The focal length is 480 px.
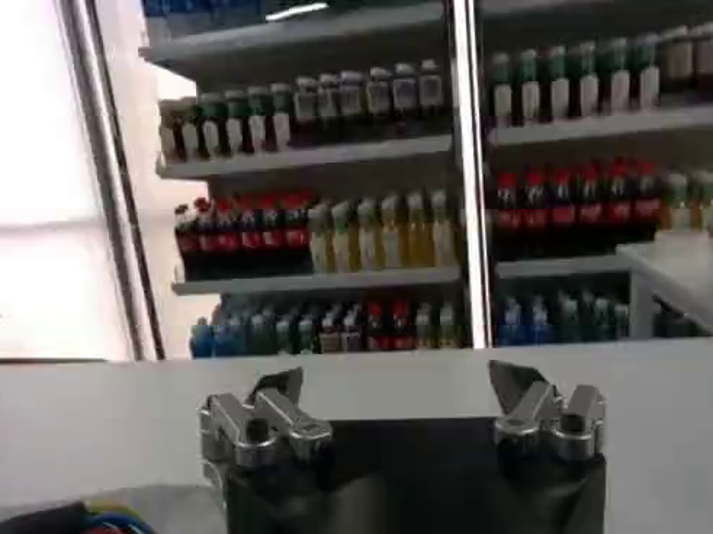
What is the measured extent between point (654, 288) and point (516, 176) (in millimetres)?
492

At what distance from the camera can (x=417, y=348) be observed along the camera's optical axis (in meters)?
1.40

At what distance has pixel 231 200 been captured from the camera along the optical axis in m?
1.56

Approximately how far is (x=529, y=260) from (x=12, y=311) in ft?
8.32

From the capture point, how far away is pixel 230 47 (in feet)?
4.65

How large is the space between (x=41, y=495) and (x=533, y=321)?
117.4cm

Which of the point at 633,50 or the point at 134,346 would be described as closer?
the point at 633,50

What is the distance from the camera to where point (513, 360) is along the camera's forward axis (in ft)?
1.83

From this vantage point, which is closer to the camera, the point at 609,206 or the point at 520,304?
the point at 609,206

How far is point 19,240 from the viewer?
240.6cm

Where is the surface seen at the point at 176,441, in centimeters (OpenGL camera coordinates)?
(-17.4, -16.9, -47.2)

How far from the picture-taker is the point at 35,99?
7.287 ft

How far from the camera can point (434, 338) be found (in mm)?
1391

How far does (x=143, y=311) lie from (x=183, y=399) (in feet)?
6.32

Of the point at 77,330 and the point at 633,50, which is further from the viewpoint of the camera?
the point at 77,330

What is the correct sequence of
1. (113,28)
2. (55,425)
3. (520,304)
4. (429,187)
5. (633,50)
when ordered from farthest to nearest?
(113,28)
(429,187)
(520,304)
(633,50)
(55,425)

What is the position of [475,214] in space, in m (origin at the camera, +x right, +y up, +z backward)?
(0.296, 0.131, -1.178)

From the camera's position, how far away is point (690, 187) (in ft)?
3.88

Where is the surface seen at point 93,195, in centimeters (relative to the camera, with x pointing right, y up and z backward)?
(-119.2, 32.6, -226.2)

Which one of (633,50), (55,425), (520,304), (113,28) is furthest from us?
(113,28)

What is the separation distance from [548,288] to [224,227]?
101.2 centimetres

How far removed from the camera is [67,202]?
90.67 inches

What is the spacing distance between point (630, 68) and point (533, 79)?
244 millimetres
